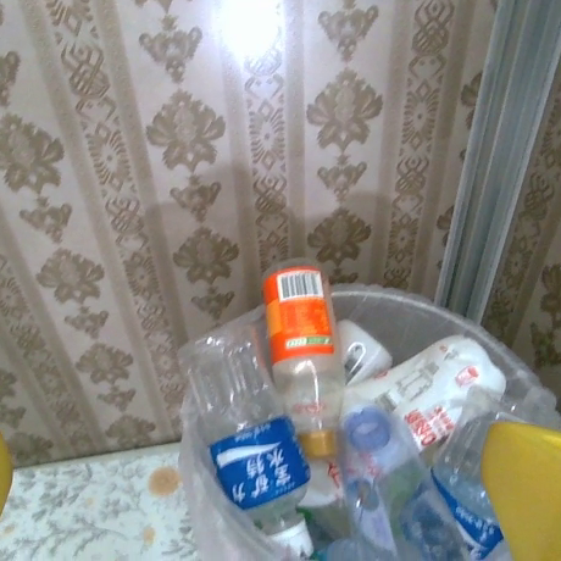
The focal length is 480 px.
Q1. How far does the arm still need to advance before the fingertips are even with the aluminium post? (in m)
A1. 0.358

Q2. If we only count the gripper's forward direction, how far is the orange-labelled bottle from the fingertips? (in m)
A2. 0.242

Q3. How far sideways must you move the gripper to be aligned with the aluminium post? (in m) Count right as positive.
A3. 0.240

